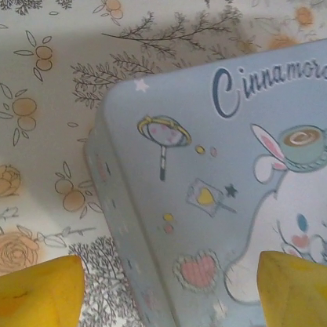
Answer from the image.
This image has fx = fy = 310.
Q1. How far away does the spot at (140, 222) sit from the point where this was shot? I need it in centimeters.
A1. 11.3cm.

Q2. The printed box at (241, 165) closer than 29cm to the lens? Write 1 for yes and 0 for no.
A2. 1

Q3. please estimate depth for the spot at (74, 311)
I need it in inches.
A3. 3.4in.

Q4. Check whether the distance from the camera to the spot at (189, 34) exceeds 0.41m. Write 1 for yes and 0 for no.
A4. 0

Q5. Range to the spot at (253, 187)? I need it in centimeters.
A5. 13.3cm.

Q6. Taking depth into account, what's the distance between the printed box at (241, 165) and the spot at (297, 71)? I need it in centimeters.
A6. 6.4cm.

